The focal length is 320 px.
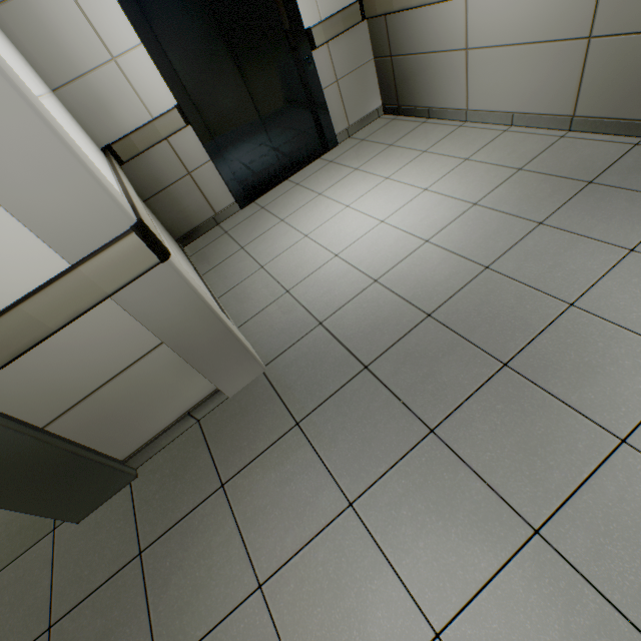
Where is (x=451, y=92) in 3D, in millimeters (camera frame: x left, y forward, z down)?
(-1324, 3246, -2308)

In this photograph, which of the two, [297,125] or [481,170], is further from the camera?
[297,125]

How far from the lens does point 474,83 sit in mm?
3004

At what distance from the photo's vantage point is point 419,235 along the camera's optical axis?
2432mm

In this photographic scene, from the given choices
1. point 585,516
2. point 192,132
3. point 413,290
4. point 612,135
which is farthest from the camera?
point 192,132

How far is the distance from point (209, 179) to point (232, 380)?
2.51 meters

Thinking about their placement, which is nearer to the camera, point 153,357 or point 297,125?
point 153,357

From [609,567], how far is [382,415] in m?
0.93

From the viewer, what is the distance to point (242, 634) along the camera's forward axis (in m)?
1.28

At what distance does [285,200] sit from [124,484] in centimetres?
295

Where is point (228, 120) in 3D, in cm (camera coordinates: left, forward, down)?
(97, 340, -212)

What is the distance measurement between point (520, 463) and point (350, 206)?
2447 millimetres

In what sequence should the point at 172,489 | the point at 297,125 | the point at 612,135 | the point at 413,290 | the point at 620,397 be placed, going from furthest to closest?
the point at 297,125 → the point at 612,135 → the point at 413,290 → the point at 172,489 → the point at 620,397

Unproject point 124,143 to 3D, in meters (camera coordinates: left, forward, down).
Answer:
(1.79, 2.92, -1.61)

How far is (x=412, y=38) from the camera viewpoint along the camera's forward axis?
3.22 metres

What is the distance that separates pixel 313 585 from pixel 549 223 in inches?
94.3

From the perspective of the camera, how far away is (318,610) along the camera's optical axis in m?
1.24

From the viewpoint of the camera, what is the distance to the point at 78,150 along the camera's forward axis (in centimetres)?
118

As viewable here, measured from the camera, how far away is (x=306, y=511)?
4.86 ft

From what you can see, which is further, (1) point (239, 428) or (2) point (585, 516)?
(1) point (239, 428)

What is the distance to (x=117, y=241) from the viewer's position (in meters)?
1.27

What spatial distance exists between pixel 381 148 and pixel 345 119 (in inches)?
30.4

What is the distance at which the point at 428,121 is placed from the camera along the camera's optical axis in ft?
11.8
